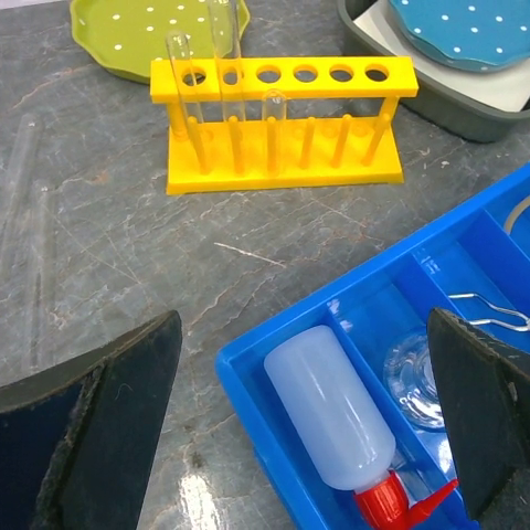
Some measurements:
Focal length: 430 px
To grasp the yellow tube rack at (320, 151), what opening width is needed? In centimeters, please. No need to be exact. ~12 cm
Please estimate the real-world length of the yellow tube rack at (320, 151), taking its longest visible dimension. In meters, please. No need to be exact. ~0.21 m
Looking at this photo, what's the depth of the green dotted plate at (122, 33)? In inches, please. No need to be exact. ~19 in
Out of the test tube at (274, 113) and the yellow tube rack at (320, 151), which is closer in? The test tube
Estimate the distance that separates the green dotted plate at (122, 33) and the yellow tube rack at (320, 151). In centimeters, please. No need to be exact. ~27 cm
